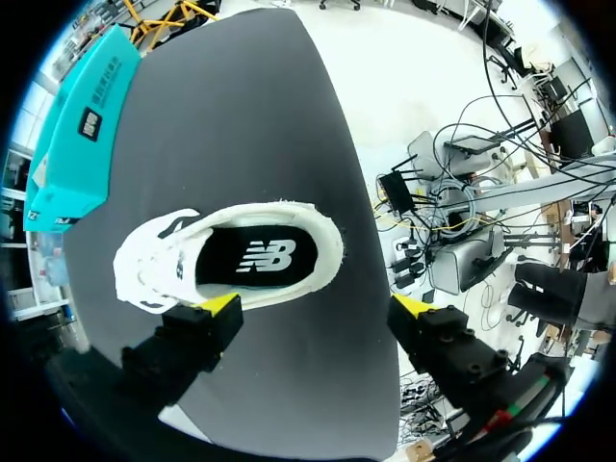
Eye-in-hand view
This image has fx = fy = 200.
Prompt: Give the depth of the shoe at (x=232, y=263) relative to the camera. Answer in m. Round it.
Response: 0.18 meters.

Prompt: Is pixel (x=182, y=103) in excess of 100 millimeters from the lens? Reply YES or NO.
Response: YES

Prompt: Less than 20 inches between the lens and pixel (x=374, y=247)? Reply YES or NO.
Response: YES

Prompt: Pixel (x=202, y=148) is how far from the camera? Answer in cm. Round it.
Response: Close to 23 centimeters.

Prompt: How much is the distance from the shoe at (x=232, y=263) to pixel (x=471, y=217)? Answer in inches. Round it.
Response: Looks like 38 inches.

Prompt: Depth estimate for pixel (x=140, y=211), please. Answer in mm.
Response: 218 millimeters from the camera.

